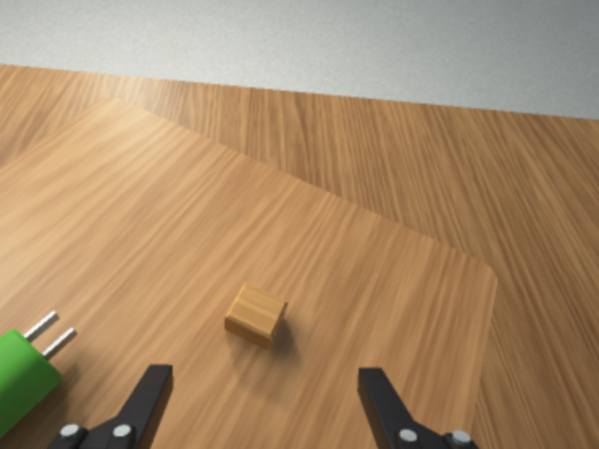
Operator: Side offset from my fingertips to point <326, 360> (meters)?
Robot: right by 0.031m
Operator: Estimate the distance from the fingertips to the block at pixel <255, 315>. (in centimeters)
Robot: 4.5cm
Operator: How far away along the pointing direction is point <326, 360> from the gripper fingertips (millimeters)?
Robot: 47mm
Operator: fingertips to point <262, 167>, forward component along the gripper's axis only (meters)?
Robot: 0.149m
